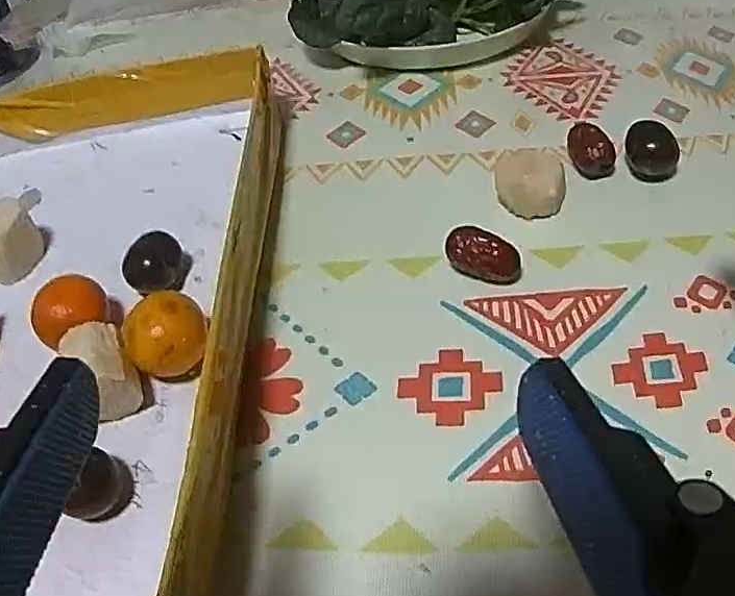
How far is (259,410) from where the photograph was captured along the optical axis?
0.236 m

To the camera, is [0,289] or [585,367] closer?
[585,367]

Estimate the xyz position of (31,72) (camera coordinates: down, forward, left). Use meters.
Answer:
(-0.191, 0.482, 0.295)

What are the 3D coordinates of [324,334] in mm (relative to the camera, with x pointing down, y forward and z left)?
(15, 256, 17)

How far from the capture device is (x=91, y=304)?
0.249 meters

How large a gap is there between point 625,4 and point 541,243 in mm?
258

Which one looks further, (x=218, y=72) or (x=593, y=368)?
(x=218, y=72)

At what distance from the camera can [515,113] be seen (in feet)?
1.101

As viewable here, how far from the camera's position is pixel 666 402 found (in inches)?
8.31

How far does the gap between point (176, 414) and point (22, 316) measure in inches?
4.29

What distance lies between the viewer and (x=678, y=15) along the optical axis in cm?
38.9

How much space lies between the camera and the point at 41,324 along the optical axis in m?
0.243

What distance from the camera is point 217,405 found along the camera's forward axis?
19.9 cm

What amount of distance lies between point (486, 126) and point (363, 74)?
9.9 cm

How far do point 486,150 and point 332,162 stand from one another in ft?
0.265

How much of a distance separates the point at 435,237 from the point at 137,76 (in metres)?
0.211

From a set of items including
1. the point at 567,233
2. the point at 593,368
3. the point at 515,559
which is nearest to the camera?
the point at 515,559

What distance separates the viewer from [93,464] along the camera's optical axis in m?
0.201

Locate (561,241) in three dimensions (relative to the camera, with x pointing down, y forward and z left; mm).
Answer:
(-23, 270, -85)

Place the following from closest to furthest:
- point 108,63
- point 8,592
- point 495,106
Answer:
point 8,592 < point 495,106 < point 108,63

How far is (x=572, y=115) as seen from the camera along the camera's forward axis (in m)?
0.328

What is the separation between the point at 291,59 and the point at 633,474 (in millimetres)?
389

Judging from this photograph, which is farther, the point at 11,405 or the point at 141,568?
the point at 11,405
